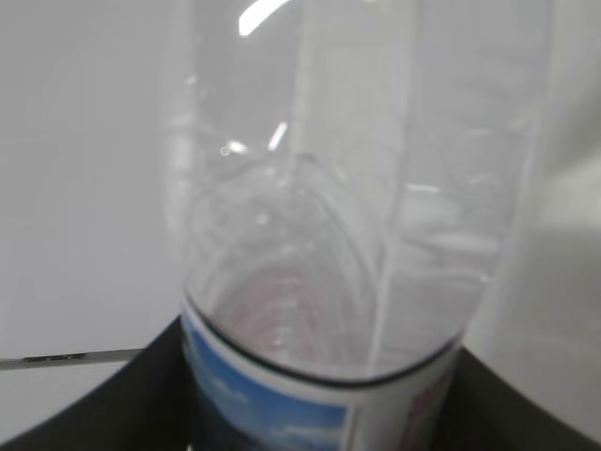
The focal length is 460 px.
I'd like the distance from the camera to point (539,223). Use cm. 18.8 cm
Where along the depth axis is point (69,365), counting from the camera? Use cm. 34.0 cm
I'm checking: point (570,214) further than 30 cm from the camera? No
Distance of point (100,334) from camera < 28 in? Yes
